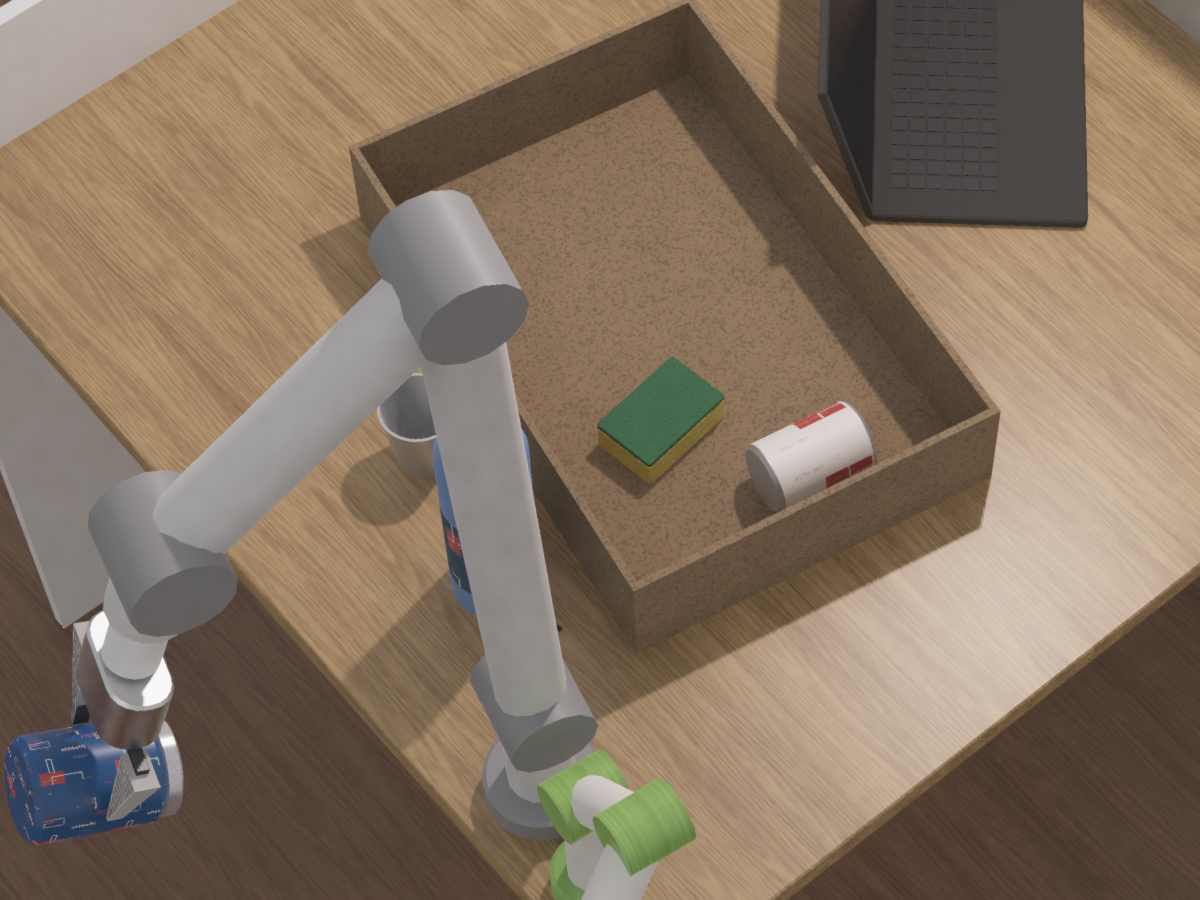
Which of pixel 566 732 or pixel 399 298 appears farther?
pixel 566 732

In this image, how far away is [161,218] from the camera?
3.24m

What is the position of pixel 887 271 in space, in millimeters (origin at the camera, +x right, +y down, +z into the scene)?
(283, -176, 3025)

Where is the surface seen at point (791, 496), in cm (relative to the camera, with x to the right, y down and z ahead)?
(18.5, 4.5, 297.0)

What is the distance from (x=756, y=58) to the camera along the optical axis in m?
3.33

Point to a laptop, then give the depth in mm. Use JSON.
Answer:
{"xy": [959, 108], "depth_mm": 3266}

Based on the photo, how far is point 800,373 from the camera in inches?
122.19

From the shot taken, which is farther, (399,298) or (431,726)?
(431,726)

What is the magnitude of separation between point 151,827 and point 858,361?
4.145 ft

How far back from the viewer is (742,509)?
302.0 centimetres

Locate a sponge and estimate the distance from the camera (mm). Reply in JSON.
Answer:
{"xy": [661, 420], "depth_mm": 3034}

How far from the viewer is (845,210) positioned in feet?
10.06

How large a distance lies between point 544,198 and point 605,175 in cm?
7.0

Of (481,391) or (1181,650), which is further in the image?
(1181,650)

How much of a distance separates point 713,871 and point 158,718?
0.66 m

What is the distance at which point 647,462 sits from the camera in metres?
3.01

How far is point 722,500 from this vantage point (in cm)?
302.6

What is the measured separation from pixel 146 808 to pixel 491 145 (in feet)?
3.31

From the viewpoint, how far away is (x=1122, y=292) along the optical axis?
3.15m
